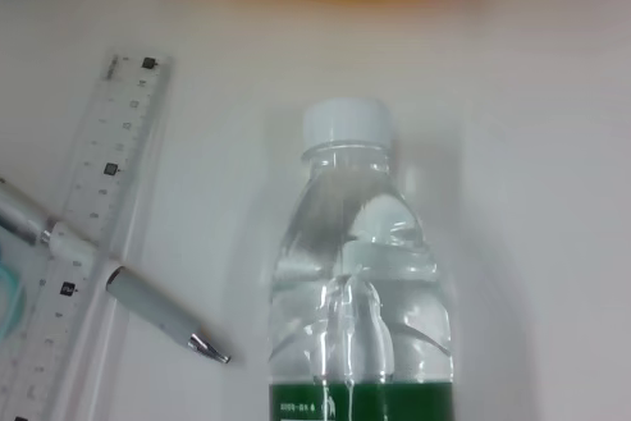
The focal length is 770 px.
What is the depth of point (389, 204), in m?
0.266
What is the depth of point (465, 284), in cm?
28.6
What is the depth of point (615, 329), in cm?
27.4
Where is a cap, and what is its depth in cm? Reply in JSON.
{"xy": [339, 119], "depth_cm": 27.4}
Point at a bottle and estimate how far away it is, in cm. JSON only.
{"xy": [359, 314], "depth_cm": 24.5}
